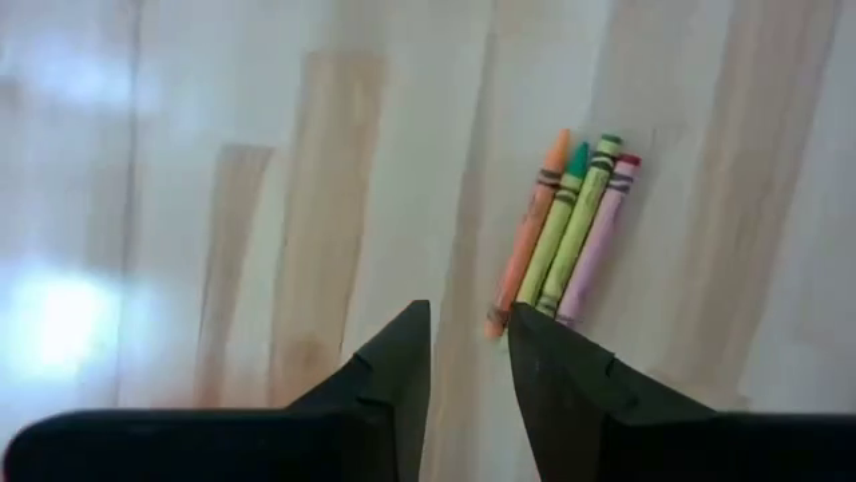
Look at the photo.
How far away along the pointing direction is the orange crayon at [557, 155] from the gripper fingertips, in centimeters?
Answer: 8.1 centimeters.
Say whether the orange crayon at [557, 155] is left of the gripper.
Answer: no
